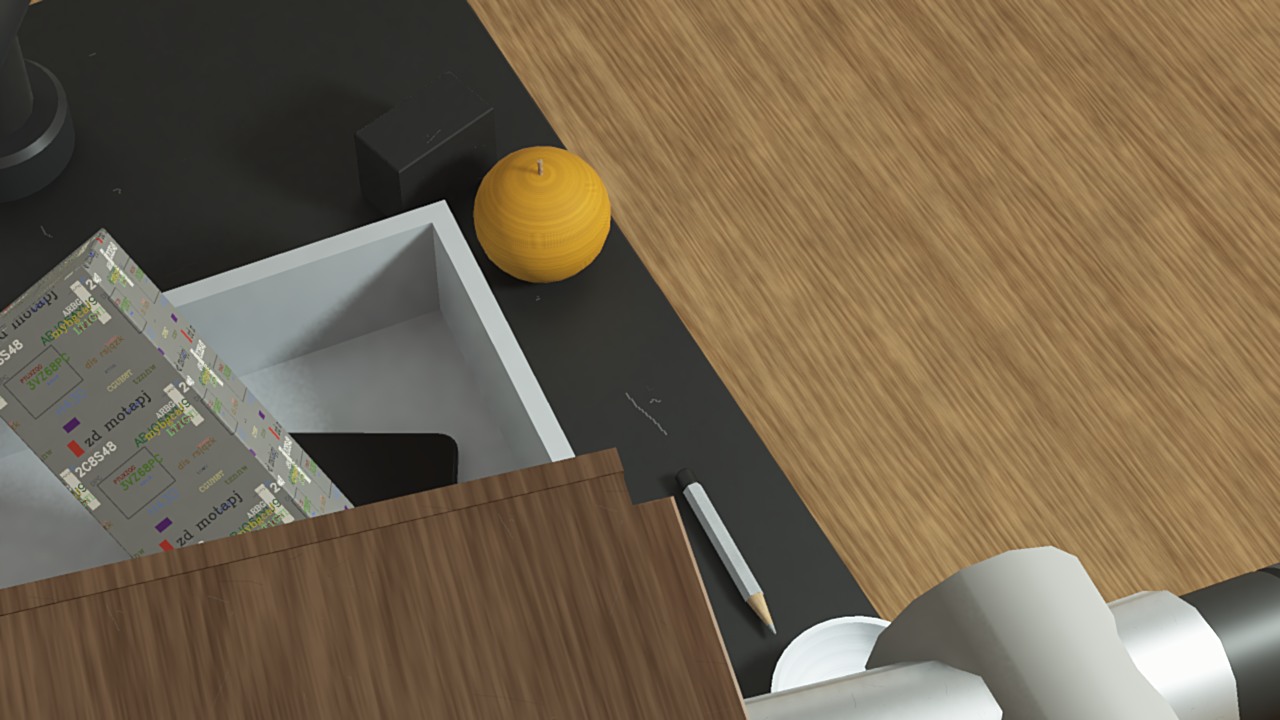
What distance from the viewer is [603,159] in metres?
2.74

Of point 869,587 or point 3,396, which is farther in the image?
point 869,587

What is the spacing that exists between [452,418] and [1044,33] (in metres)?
1.55

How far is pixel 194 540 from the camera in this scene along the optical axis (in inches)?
49.82

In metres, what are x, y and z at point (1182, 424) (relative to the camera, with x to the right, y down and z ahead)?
(0.494, 0.059, 2.557)

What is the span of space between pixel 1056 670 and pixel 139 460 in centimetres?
43.4

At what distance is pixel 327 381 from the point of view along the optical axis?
143.8cm

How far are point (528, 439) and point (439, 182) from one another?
195 millimetres

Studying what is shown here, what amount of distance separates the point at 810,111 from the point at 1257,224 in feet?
1.47

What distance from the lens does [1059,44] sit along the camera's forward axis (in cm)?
283.3

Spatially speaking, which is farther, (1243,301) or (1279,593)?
(1243,301)

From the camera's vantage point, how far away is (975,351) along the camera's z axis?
2.60 m

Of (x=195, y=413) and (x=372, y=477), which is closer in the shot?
(x=195, y=413)

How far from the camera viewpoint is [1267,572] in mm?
1151

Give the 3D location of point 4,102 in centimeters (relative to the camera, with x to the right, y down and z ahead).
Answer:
(-33.4, -13.5, 147.5)

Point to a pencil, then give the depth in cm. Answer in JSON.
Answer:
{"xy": [723, 544], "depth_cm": 137.2}

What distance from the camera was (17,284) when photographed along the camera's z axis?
147.8 cm

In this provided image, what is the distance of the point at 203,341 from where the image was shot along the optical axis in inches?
51.73
